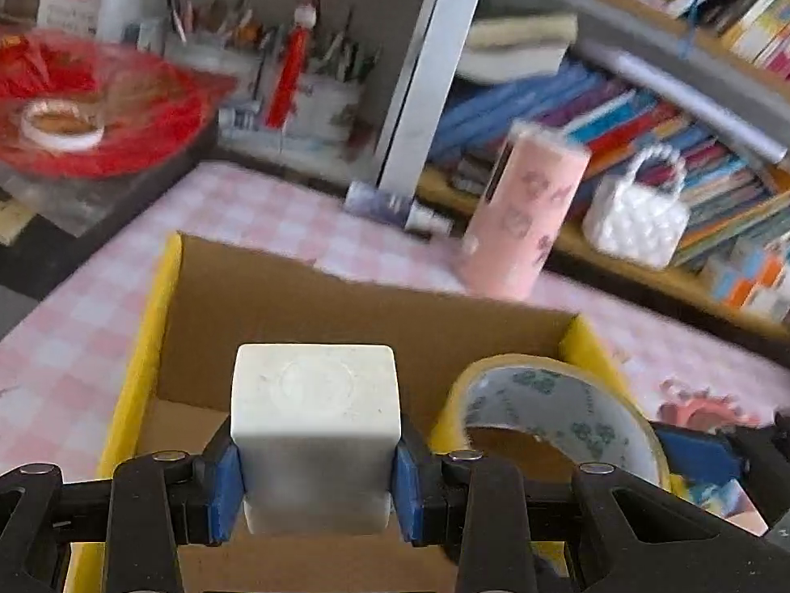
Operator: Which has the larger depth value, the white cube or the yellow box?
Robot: yellow box
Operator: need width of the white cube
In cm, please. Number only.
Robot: 3.4
